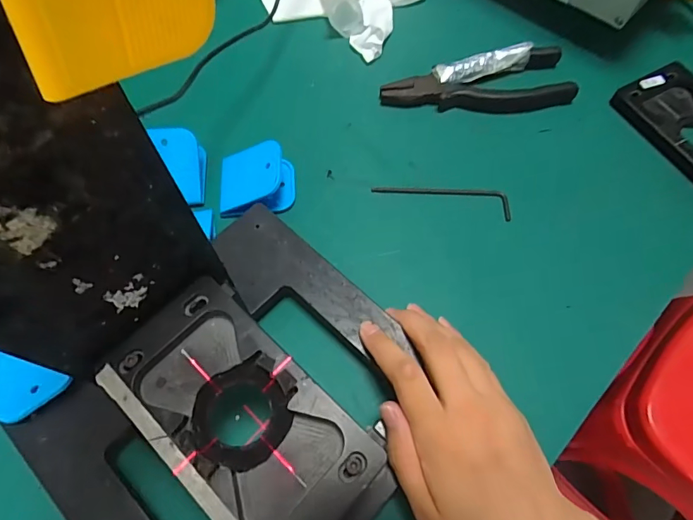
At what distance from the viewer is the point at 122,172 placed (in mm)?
155

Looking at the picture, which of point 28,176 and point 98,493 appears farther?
point 98,493

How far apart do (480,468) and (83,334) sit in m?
0.20

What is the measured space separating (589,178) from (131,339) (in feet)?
1.26

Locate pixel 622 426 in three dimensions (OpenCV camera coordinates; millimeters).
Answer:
(348, 209, 559)

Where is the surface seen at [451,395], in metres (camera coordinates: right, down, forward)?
(0.057, 0.073, 0.240)

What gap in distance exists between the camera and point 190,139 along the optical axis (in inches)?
12.89

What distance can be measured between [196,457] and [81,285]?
88mm

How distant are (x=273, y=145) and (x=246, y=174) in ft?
0.10

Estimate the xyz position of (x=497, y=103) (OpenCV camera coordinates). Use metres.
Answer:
(0.123, -0.127, 0.361)

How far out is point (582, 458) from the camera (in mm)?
726

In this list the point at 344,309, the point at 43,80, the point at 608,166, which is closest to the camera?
the point at 43,80

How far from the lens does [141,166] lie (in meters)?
0.16

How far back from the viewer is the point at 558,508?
221 millimetres

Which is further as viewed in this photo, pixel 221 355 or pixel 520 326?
pixel 520 326

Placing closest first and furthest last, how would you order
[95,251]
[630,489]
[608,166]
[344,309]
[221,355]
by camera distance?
[95,251] < [221,355] < [344,309] < [608,166] < [630,489]

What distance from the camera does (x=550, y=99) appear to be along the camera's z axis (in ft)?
1.19

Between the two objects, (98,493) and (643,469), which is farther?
(643,469)

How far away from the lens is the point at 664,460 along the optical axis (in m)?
0.52

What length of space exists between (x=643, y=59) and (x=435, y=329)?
31.5 centimetres

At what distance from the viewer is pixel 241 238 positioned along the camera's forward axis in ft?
0.99

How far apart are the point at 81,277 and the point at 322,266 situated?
14.6 cm

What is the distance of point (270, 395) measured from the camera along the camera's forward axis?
0.22m
